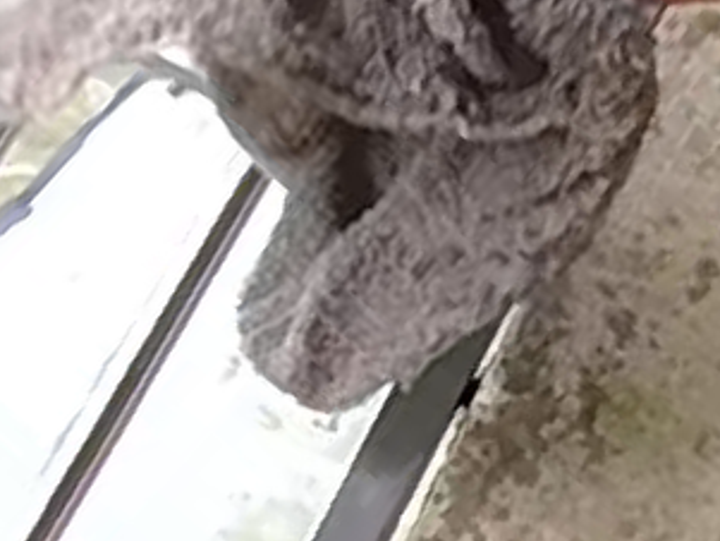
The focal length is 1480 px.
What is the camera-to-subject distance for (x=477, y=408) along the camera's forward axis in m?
0.508

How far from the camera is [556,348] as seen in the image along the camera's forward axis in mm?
510

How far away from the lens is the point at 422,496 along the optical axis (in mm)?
501

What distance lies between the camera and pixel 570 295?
0.515 m

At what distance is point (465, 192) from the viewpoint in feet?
1.301

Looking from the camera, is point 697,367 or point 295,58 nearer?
point 295,58

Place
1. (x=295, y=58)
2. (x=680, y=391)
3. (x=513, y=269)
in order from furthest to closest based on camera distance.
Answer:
(x=680, y=391) → (x=513, y=269) → (x=295, y=58)

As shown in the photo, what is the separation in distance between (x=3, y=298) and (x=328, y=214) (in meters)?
2.305

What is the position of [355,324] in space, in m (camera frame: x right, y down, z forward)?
(-0.001, 0.015, 0.422)

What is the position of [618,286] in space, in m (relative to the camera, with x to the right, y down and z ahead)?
(0.090, 0.005, 0.513)

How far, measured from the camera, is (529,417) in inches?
19.73

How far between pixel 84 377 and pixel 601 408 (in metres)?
2.296

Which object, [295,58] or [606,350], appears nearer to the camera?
[295,58]

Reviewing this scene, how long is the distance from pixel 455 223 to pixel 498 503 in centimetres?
13.2

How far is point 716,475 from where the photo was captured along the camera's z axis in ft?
1.611

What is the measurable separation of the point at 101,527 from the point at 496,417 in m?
1.973

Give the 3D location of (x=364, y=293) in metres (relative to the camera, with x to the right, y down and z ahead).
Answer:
(0.001, 0.006, 0.417)

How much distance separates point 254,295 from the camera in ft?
1.450

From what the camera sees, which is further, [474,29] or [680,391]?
[680,391]

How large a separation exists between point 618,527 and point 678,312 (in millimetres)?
76

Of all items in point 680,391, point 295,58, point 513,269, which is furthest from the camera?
point 680,391

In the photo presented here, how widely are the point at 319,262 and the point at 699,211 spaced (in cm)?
16.3

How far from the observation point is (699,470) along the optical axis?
49.2 cm
